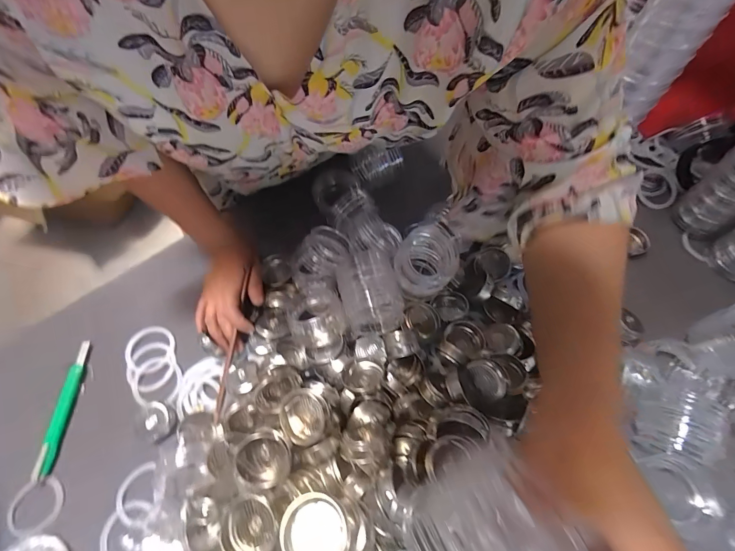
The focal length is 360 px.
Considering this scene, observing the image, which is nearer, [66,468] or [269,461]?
[269,461]

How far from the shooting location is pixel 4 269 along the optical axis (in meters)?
1.183

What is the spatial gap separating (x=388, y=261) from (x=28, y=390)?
479 mm

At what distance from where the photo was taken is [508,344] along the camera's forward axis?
400 mm

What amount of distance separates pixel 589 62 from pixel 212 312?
1.399 feet

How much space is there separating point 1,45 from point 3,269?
1388mm

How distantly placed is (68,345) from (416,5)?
525 mm

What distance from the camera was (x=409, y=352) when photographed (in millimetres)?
385

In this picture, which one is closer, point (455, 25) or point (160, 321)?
point (455, 25)

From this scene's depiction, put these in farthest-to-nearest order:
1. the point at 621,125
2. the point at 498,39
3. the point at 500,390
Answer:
the point at 500,390
the point at 621,125
the point at 498,39

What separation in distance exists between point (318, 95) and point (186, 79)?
84 mm

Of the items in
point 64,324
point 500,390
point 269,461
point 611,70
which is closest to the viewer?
point 611,70

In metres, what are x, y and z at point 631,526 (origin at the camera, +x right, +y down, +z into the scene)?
(0.113, 0.108, 0.154)

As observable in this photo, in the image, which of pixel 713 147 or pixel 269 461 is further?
pixel 713 147

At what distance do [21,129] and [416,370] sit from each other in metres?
0.403

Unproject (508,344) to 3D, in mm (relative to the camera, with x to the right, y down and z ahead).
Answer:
(158, 78, 402)

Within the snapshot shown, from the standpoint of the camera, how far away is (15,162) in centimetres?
28.7

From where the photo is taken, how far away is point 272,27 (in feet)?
0.739

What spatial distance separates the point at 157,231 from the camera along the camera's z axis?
4.631 ft

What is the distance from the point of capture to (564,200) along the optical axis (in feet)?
0.890

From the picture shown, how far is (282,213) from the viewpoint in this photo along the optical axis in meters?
0.613

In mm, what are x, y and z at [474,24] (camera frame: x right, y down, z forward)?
(61, -143, 205)

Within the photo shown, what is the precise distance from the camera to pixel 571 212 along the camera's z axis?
0.874 feet
